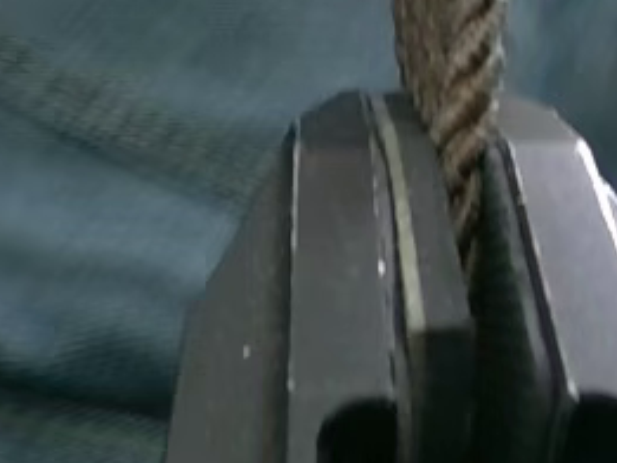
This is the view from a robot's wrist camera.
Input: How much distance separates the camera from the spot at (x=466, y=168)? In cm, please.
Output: Approximately 7.2cm.
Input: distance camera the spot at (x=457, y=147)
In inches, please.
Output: Approximately 2.8in.
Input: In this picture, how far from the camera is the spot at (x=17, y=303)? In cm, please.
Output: Approximately 14.3cm.
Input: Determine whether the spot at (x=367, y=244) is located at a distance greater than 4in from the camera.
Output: No.
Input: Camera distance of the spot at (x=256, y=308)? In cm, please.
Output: Approximately 6.5cm.
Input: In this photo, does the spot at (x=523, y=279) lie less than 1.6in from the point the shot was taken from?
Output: No.
